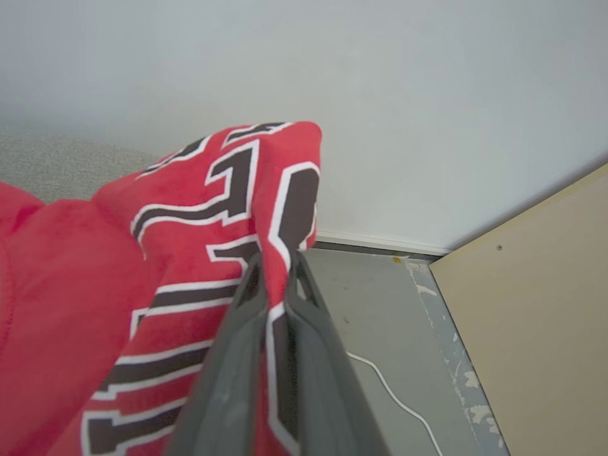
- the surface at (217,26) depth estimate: 32.4 centimeters
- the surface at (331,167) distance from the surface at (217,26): 26.7 centimeters
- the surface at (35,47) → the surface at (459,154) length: 59.7 centimeters
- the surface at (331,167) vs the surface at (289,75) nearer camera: the surface at (289,75)
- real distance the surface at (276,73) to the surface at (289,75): 1.6 centimeters
